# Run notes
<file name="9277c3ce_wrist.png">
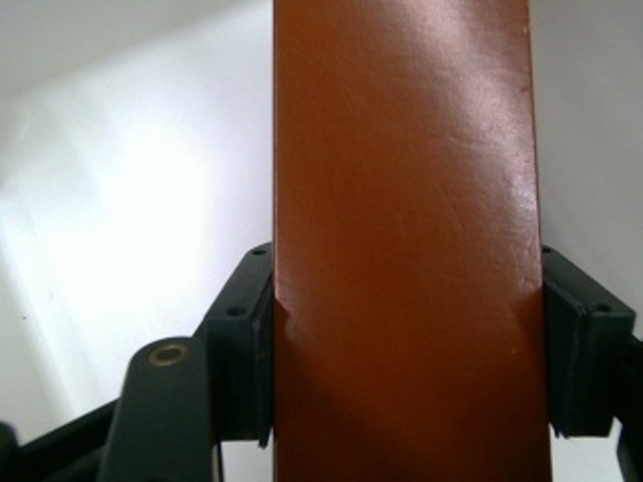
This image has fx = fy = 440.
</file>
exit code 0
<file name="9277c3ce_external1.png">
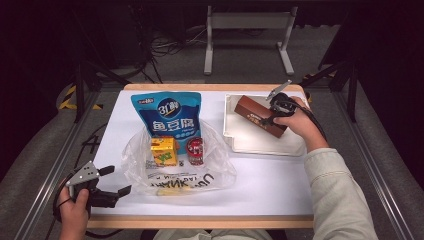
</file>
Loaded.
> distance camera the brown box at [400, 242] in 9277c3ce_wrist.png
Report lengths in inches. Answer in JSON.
{"result_in": 3.1}
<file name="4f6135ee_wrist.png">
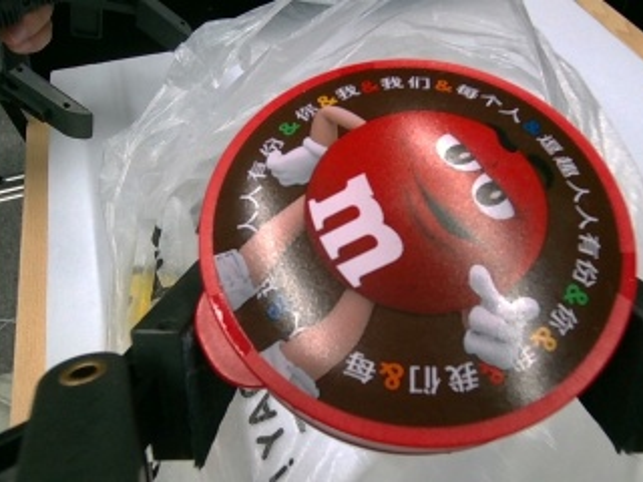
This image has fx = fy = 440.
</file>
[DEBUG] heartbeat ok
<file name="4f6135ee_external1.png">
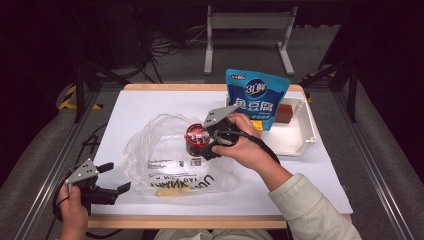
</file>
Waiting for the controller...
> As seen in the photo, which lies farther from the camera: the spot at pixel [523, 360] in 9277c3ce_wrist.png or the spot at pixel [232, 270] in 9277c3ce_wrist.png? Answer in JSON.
{"result": "spot at pixel [232, 270] in 9277c3ce_wrist.png"}
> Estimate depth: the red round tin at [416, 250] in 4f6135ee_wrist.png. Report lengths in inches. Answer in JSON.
{"result_in": 2.7}
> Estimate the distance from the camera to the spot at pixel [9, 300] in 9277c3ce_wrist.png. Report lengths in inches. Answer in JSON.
{"result_in": 6.1}
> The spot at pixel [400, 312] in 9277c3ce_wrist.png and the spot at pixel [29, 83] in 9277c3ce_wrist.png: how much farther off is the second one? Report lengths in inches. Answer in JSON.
{"result_in": 3.7}
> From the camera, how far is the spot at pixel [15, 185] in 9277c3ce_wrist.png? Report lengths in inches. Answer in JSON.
{"result_in": 6.6}
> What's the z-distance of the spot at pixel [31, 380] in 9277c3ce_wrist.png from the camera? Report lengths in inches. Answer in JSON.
{"result_in": 5.8}
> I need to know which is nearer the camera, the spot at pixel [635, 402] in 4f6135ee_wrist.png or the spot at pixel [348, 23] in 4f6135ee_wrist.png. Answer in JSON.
{"result": "spot at pixel [635, 402] in 4f6135ee_wrist.png"}
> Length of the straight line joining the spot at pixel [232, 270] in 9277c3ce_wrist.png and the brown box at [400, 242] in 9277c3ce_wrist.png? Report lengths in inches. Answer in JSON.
{"result_in": 3.7}
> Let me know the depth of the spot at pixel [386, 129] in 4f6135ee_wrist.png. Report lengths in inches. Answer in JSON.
{"result_in": 3.1}
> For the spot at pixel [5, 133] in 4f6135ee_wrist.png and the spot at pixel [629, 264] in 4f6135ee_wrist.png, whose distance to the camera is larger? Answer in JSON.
{"result": "spot at pixel [5, 133] in 4f6135ee_wrist.png"}
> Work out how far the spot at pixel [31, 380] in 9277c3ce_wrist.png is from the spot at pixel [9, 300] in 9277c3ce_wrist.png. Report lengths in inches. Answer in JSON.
{"result_in": 1.1}
